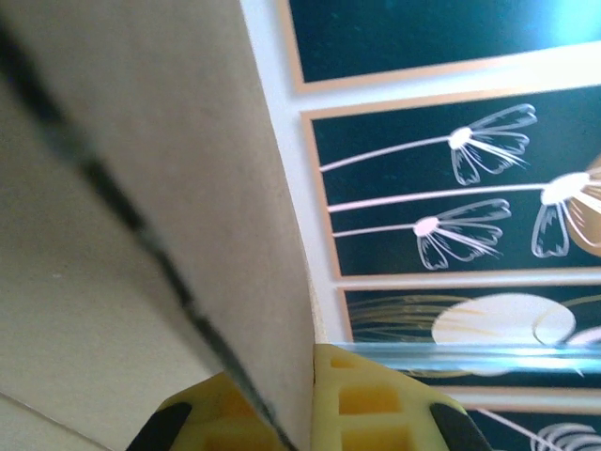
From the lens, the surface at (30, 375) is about 5.4 in away.
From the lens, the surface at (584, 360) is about 28.6 in away.
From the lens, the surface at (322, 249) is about 23.1 in away.
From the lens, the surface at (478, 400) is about 28.7 in away.
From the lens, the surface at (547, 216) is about 19.4 in away.
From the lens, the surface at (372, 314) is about 28.4 in away.
